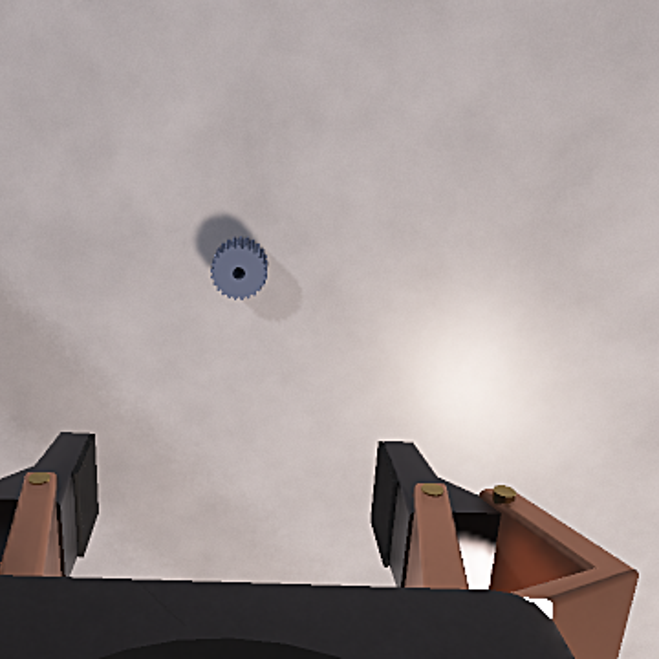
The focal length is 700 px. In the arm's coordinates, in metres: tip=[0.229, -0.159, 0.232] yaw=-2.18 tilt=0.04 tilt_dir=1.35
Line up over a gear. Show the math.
Gear: pixel (238, 279)
Where the gripper would land: (255, 268)
Offset right in the image: about -0.008 m
Offset up in the image: about -0.007 m
Image right, in the arm's axes = (cos(yaw), sin(yaw)) = (cos(-2.18), sin(-2.18)) = (-0.572, -0.820)
Image up, in the arm's axes = (-sin(yaw), cos(yaw)) = (0.820, -0.572)
Move = offset right * image right + offset up * image up = -0.008 * (-0.572, -0.820) + (-0.007) * (0.820, -0.572) = (-0.001, 0.011) m
New position = tip + move = (0.229, -0.159) + (-0.001, 0.011) = (0.228, -0.148) m
Length of the move = sqrt((-0.001)^2 + 0.011^2) = 0.011 m
Lined up before the move (within 0.02 m)? 0.011 < 0.02, so yes
